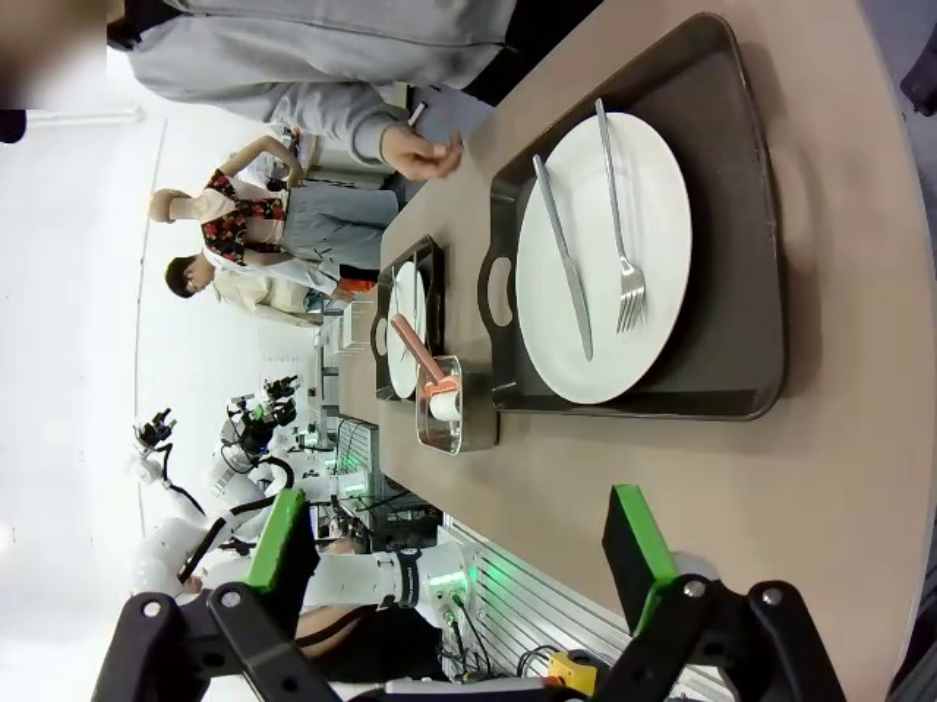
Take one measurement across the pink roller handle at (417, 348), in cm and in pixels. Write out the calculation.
Actual size ≈ 10.7 cm
Opposite edges: (395, 316), (440, 381)
Apparent size = sqrt((440 - 395)^2 + (381 - 316)^2) = 79 px
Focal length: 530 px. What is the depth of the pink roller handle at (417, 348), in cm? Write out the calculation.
Distance = focal length * actual size / apparent size = 530 * 10.7 / 79 = 71.8 cm
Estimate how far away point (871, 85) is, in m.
0.216
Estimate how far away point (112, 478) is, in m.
3.903
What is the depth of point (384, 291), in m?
1.194
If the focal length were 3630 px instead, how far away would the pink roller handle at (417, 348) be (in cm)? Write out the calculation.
Distance = focal length * actual size / apparent size = 3630 * 10.7 / 79 = 491.7 cm
